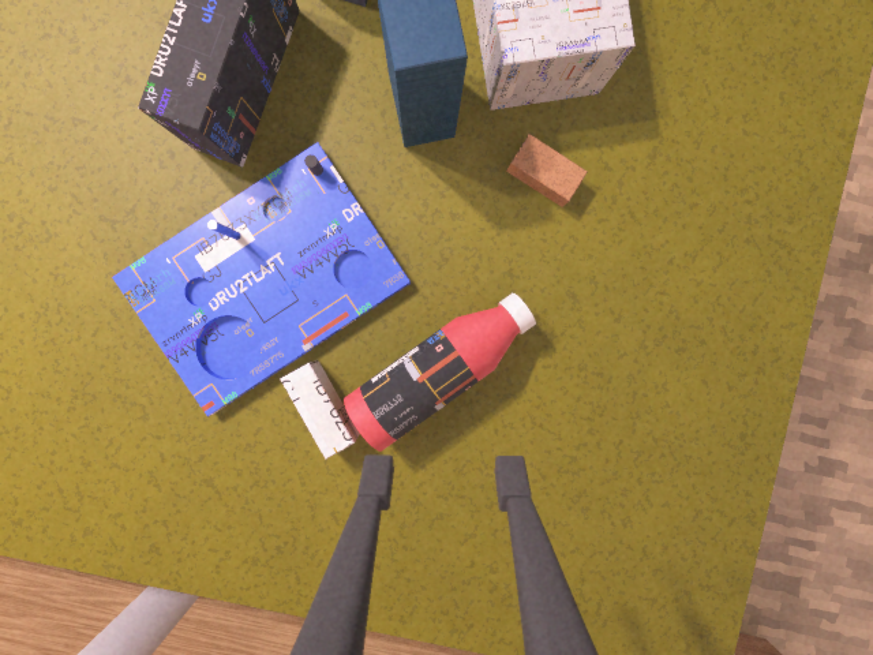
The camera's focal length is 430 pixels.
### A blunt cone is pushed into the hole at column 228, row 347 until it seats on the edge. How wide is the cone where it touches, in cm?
5

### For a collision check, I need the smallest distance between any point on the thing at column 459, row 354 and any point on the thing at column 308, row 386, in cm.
1

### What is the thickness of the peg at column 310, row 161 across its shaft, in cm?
1

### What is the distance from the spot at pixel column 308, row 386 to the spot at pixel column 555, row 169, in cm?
25

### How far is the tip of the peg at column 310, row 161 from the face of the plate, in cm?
2

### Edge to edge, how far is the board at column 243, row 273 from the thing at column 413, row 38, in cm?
6

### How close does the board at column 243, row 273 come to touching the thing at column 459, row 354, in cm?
5

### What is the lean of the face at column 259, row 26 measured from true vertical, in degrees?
0

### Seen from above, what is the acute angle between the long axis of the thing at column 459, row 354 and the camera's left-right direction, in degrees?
36

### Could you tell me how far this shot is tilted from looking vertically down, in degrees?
2

